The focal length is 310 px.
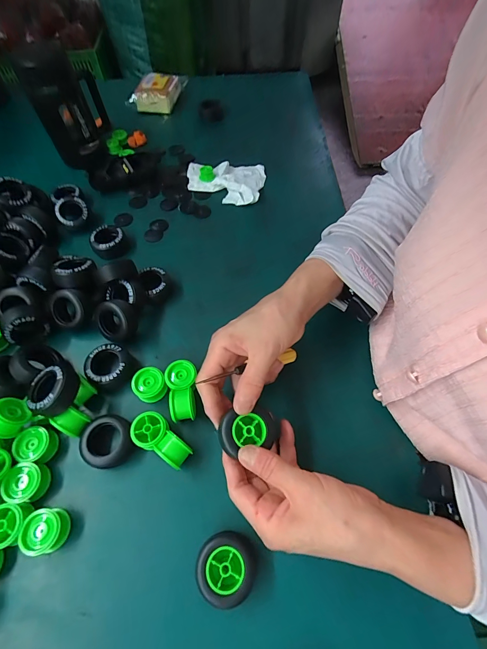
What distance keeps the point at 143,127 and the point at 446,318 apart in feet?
1.971

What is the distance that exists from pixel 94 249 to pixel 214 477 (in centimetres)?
34.0

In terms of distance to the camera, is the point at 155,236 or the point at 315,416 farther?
the point at 155,236

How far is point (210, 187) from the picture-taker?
19.72 inches

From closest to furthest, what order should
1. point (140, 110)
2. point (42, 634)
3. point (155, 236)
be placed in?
point (42, 634)
point (155, 236)
point (140, 110)

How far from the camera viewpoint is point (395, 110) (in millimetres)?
1559

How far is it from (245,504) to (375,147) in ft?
5.768

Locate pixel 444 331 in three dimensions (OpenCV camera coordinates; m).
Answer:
(0.140, 0.005, 0.217)

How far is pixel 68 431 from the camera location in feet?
0.995

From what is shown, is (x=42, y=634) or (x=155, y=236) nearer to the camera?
(x=42, y=634)

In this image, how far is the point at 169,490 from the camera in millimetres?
302

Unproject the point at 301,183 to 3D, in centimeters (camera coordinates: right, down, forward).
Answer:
(9.8, -23.8, 52.7)

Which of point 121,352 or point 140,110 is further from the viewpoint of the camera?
point 140,110

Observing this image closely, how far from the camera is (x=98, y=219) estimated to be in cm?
47.3

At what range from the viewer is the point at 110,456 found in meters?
0.298

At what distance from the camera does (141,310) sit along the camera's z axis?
0.391 metres

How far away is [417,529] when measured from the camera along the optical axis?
22.1 centimetres

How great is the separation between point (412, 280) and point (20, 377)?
0.376m

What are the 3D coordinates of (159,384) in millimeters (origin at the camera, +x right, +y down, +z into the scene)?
(-91, 65, 338)

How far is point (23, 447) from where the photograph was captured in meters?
0.302

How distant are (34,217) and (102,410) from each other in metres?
0.282

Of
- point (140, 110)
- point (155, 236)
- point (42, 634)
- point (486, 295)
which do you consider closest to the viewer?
point (486, 295)

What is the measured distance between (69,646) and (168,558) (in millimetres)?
91
